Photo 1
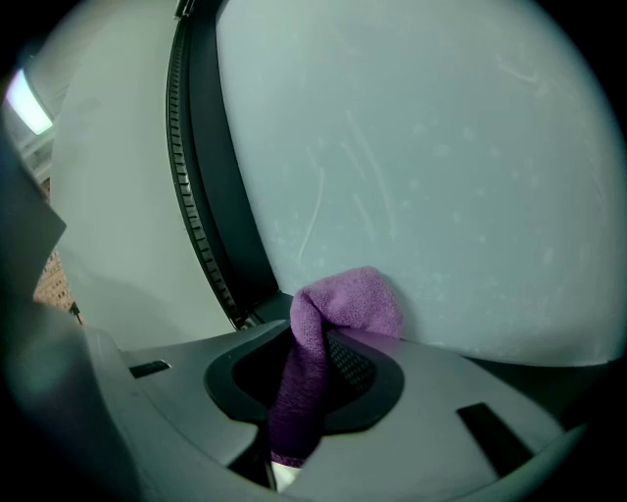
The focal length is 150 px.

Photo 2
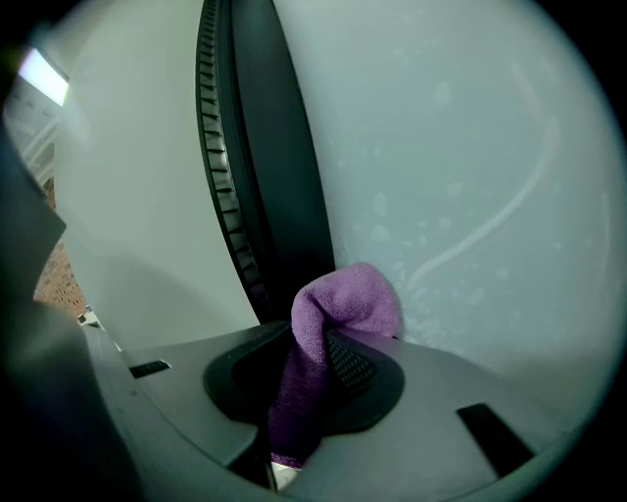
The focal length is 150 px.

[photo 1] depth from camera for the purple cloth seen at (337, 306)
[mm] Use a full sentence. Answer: The range from the camera to the purple cloth seen at (337, 306) is 95 millimetres.
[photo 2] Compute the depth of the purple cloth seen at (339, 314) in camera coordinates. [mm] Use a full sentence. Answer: Along the camera's viewing axis, the purple cloth seen at (339, 314) is 97 millimetres out.
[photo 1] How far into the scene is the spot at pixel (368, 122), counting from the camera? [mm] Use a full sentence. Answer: In camera coordinates, the spot at pixel (368, 122) has a depth of 61 millimetres.
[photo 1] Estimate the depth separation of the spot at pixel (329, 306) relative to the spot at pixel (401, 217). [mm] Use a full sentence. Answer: The depth of the spot at pixel (329, 306) exceeds that of the spot at pixel (401, 217) by 25 millimetres.
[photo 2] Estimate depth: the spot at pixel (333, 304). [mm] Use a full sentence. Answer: The spot at pixel (333, 304) has a depth from the camera of 98 millimetres.
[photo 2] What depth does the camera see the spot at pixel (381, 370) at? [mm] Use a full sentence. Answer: The estimated depth of the spot at pixel (381, 370) from the camera is 48 millimetres.
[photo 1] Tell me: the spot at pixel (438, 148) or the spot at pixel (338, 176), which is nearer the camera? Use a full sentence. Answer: In the comparison between the spot at pixel (438, 148) and the spot at pixel (338, 176), the closer to the camera is the spot at pixel (438, 148).
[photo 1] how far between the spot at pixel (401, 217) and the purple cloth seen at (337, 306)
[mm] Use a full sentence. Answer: From the spot at pixel (401, 217) to the purple cloth seen at (337, 306) it is 67 millimetres.
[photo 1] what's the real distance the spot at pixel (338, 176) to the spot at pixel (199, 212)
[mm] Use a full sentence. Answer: Measured in 3D, the distance from the spot at pixel (338, 176) to the spot at pixel (199, 212) is 182 millimetres.
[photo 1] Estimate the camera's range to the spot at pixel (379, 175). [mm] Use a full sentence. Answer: The camera sees the spot at pixel (379, 175) at a depth of 70 millimetres.
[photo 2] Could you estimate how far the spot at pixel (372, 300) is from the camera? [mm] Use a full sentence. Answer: From the lens, the spot at pixel (372, 300) is about 98 millimetres away.
